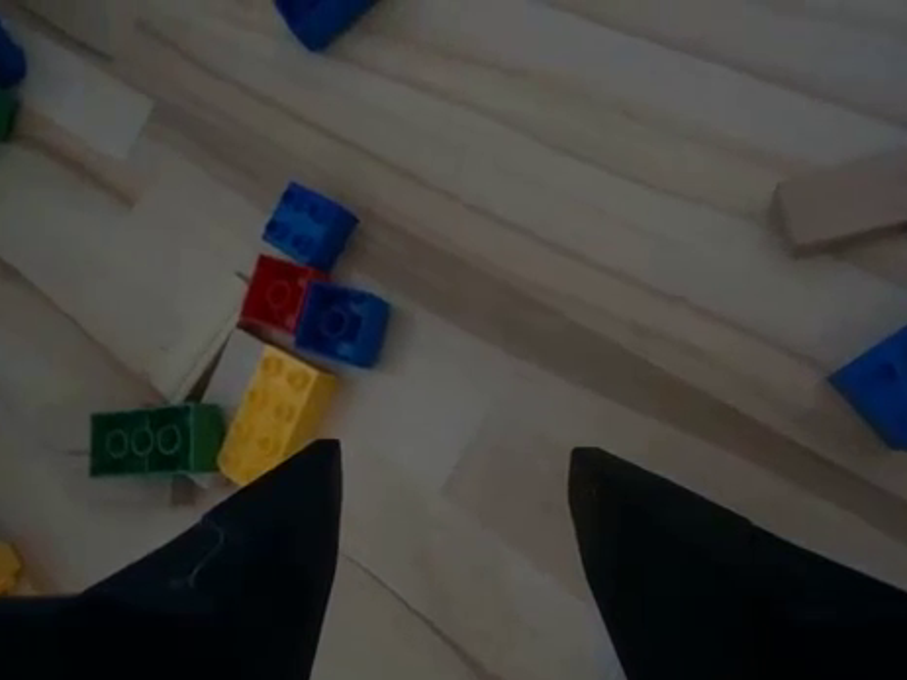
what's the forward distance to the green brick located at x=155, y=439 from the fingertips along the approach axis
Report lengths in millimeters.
165 millimeters.
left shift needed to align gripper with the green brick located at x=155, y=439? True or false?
True.
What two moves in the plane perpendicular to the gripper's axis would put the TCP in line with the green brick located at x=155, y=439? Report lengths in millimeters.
125 millimeters to the left; 84 millimeters down.
